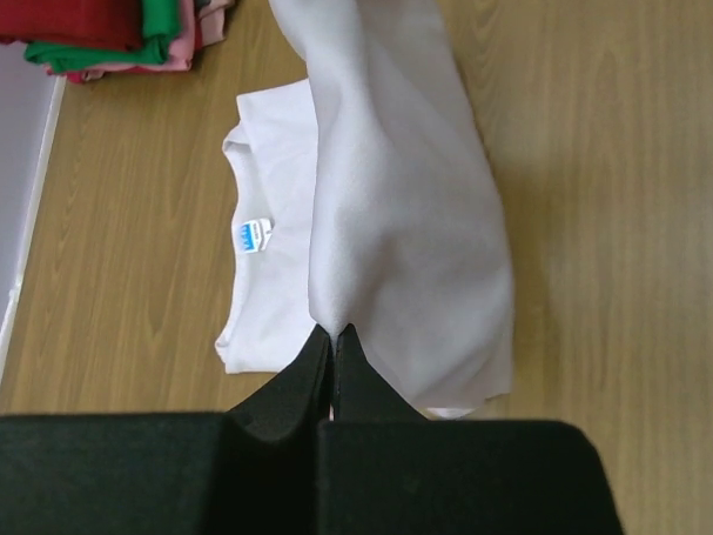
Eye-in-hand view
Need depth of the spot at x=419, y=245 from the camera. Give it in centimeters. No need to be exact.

15

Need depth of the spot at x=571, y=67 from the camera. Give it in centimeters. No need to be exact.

29

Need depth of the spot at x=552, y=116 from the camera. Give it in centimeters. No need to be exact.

29

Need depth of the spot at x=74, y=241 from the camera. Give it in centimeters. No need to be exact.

49

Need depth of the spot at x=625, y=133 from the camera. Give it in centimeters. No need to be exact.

27

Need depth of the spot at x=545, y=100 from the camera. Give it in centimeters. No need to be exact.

29

